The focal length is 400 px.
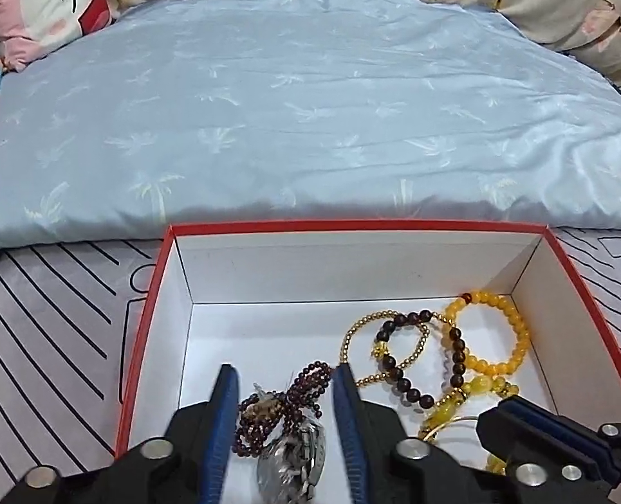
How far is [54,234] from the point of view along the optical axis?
248mm

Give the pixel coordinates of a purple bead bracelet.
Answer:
(313, 371)

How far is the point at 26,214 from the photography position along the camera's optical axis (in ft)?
0.793

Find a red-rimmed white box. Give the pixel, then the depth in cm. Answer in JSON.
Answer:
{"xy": [349, 225], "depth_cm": 21.2}

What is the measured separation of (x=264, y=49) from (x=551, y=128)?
15.79 inches

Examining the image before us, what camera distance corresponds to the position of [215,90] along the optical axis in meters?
0.394

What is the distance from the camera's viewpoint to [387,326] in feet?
0.757

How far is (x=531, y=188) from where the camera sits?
302 mm

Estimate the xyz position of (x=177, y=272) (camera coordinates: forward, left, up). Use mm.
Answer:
(209, 73, -11)

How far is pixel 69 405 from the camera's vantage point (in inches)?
7.10

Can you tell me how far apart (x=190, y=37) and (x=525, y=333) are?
0.625 meters

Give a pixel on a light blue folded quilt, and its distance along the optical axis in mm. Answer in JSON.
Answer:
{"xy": [316, 124], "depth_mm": 348}

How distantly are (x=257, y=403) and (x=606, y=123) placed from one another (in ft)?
2.204

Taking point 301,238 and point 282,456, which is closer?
point 282,456

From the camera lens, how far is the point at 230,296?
0.240 metres

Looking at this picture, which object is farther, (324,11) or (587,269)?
(324,11)

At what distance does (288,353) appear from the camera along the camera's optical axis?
221 mm

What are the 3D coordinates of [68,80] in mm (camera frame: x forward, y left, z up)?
(440, 332, 247)

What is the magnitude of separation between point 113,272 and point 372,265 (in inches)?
6.96

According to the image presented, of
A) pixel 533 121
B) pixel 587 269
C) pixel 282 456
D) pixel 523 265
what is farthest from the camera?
pixel 533 121

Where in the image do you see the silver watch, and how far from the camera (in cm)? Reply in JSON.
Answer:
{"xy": [294, 465], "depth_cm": 16.3}
